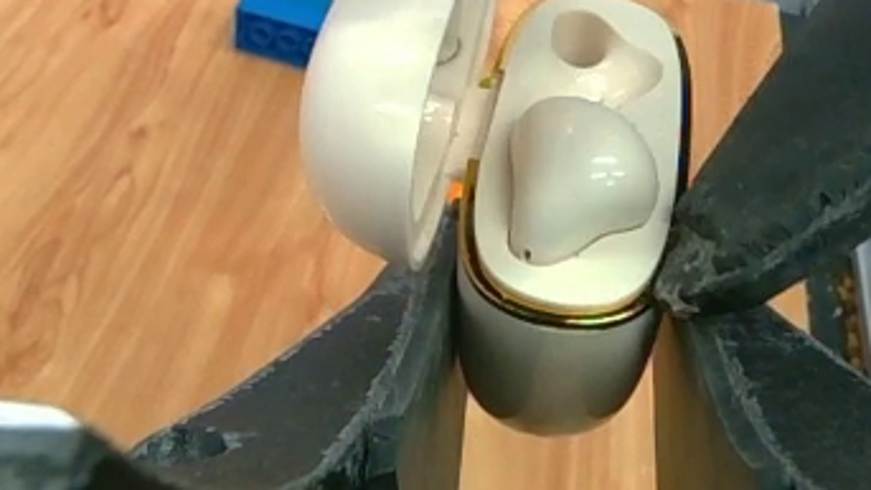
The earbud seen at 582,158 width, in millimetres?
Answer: 14 mm
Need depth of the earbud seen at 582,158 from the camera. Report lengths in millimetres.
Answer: 107 mm
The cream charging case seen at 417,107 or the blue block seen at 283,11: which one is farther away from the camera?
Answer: The blue block
